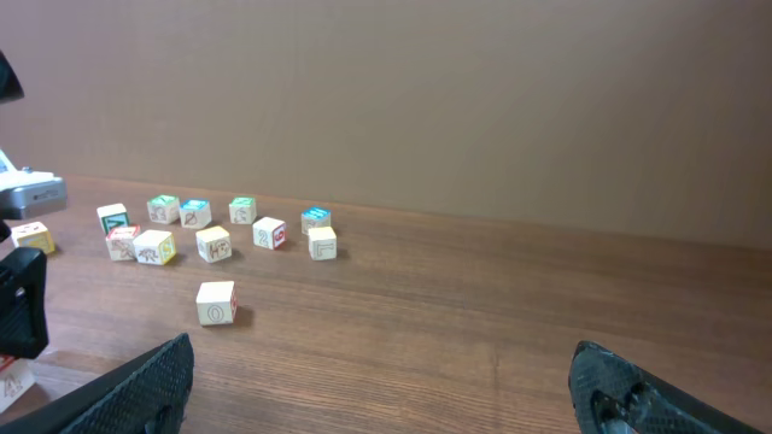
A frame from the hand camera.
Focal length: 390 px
Depth estimate for the oval-marked cube seen at <153, 247>, please. Give it in centimeters. Round it. Don't use digits.
Forty-five centimetres.
Forward distance along the tool axis, fingertips to the pale cube seen at <215, 299>? Give it in centimeters. Round it. Don't use digits.
Twenty-two centimetres.
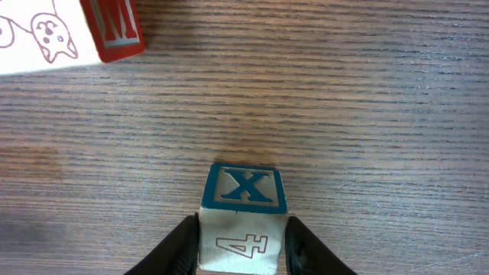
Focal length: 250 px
Depth estimate for the cube seen at <243, 206>, please. Give it in centimeters. Round it. Don't use digits.
Nine centimetres.
